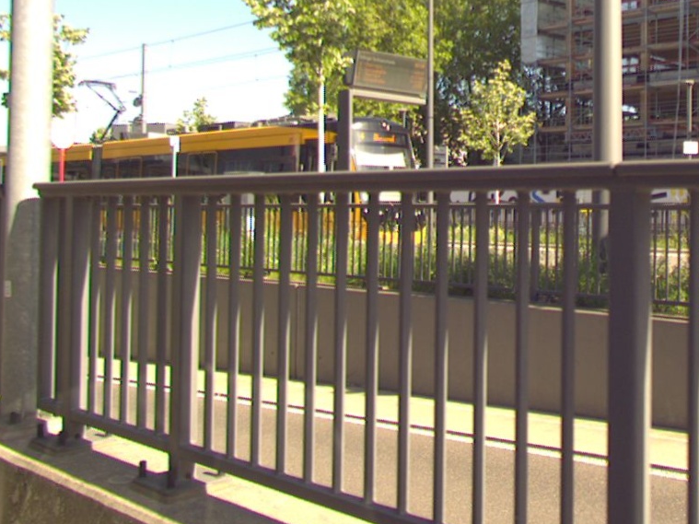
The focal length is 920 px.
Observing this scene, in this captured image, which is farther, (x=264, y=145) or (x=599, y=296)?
(x=264, y=145)

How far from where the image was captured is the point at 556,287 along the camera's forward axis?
10.2 meters

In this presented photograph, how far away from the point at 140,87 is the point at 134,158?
884 inches

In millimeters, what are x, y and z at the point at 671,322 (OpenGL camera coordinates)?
(2822, -534, -7803)

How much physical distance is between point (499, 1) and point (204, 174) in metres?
70.2

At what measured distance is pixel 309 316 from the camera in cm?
1171

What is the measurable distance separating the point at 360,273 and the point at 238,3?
14.3ft

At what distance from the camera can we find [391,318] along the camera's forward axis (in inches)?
418

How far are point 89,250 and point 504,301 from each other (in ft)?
22.0

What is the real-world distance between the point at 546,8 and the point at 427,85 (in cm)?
4476

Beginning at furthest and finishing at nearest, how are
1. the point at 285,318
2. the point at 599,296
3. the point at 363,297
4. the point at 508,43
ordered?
the point at 508,43
the point at 285,318
the point at 363,297
the point at 599,296

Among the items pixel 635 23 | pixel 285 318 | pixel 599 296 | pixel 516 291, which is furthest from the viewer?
pixel 635 23

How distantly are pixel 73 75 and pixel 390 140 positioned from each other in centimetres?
735

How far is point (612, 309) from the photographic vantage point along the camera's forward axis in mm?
8815

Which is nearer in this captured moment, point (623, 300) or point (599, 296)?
point (623, 300)

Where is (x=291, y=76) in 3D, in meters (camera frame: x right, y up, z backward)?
(-4.71, 15.23, -78.49)

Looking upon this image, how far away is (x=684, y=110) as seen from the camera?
57.3m

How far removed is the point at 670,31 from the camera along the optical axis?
1991 inches

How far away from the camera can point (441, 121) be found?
6192 cm

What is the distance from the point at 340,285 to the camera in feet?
39.7

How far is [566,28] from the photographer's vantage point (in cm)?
5130

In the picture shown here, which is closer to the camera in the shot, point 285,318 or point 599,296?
point 599,296

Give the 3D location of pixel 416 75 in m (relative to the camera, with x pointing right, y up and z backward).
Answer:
(1.19, 3.16, -15.89)
